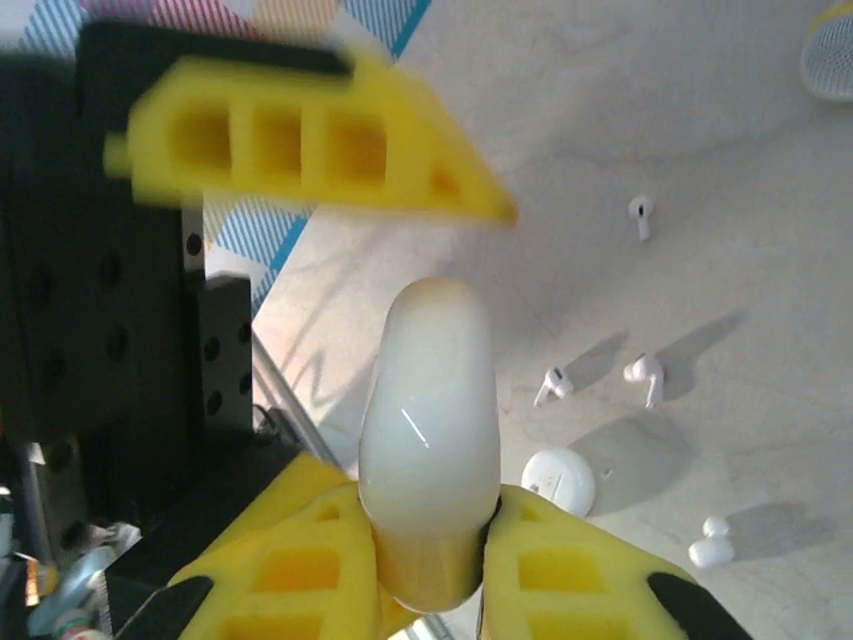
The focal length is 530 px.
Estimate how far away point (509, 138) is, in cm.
48.8
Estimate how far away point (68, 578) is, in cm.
74.5
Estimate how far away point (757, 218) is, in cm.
31.8
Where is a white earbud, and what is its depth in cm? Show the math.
Position in the image: (647, 370)
Opposite edges: (635, 361), (661, 396)
Span in the image = √((661 − 635)² + (396 − 361)²) = 44 px
Real span ≈ 2.7 cm
Distance from the camera = focal length × real span ÷ span in the image = 530 × 2.7 ÷ 44 = 32.5 cm
